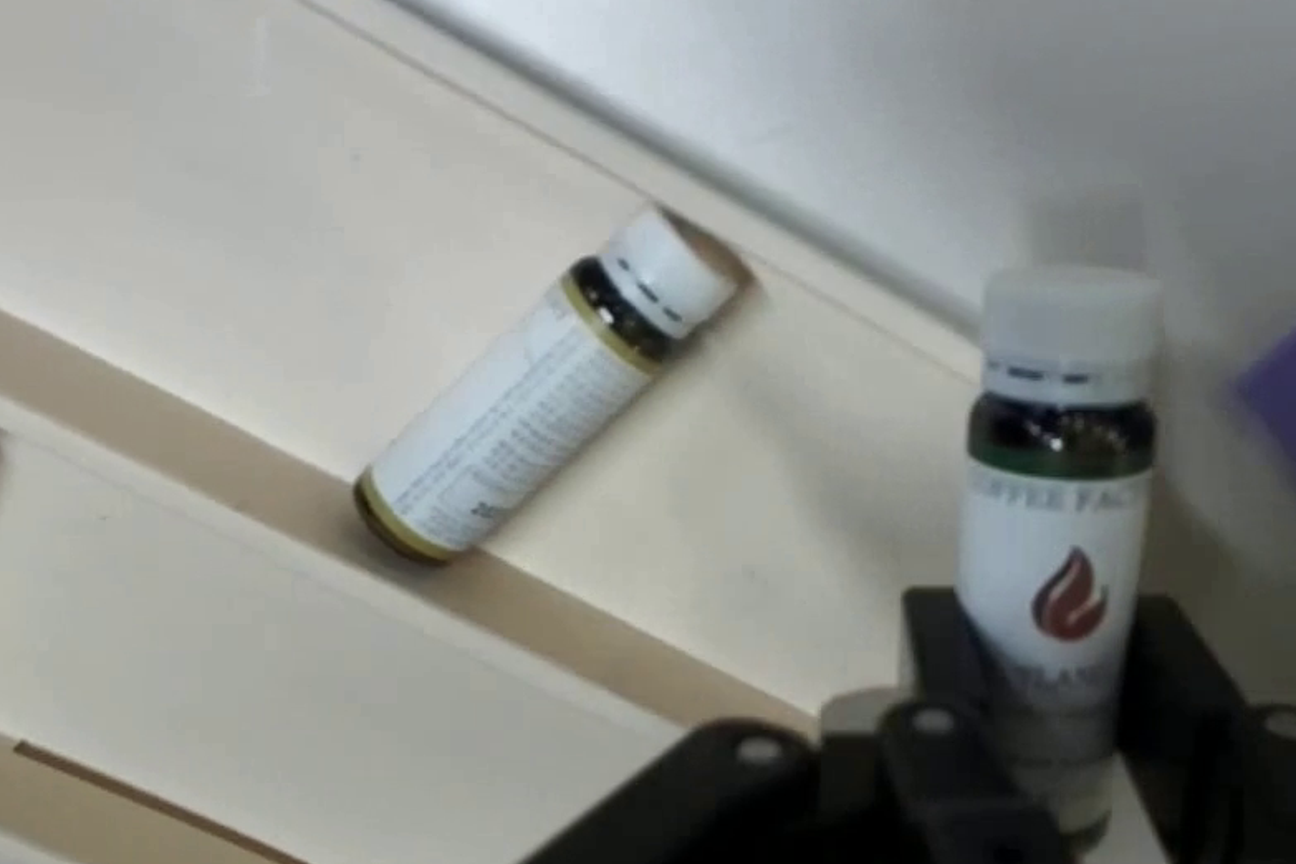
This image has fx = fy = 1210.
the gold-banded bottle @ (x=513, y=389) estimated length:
8.2 centimeters
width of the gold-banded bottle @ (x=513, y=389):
2.5 centimeters
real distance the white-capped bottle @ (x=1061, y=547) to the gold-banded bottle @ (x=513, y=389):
10.6 centimeters
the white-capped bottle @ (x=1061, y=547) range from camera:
15.0 centimeters
